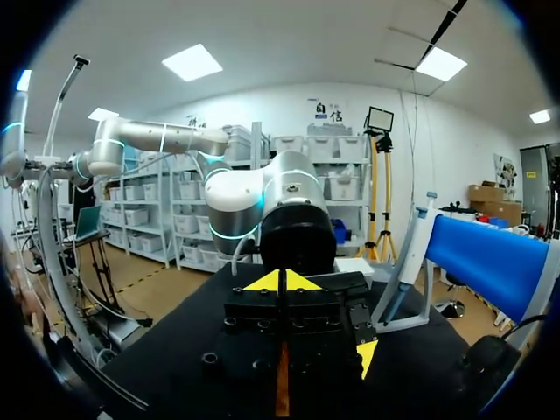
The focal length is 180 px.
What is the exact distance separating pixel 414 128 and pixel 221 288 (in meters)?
2.92

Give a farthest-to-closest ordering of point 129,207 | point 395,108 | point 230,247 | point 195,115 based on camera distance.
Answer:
1. point 129,207
2. point 195,115
3. point 395,108
4. point 230,247

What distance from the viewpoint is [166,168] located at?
2207 millimetres

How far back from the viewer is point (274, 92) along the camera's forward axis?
2308 millimetres

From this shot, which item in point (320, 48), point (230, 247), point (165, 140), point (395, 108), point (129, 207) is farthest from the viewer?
point (129, 207)

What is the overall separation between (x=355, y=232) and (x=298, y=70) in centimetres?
222.9

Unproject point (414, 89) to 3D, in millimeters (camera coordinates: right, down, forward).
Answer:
(1995, -1748, 1880)

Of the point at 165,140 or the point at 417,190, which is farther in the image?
the point at 417,190

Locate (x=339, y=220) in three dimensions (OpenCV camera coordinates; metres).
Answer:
(0.666, 0.203, 2.156)

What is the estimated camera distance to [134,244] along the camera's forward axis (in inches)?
92.68

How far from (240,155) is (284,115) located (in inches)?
34.90

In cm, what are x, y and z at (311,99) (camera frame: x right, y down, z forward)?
(38.7, -144.3, 223.8)

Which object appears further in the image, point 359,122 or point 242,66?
point 359,122

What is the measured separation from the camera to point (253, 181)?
30.9cm

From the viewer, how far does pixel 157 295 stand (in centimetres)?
145.3

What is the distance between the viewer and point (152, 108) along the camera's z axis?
2.40 m

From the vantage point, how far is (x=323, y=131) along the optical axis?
7.373 feet

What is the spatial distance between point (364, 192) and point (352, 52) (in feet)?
5.53

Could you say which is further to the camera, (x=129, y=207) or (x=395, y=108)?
(x=129, y=207)

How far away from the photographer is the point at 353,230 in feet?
7.38

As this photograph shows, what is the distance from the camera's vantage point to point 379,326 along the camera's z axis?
29.3cm

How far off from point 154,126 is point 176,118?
2.88m

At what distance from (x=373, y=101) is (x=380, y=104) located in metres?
0.11
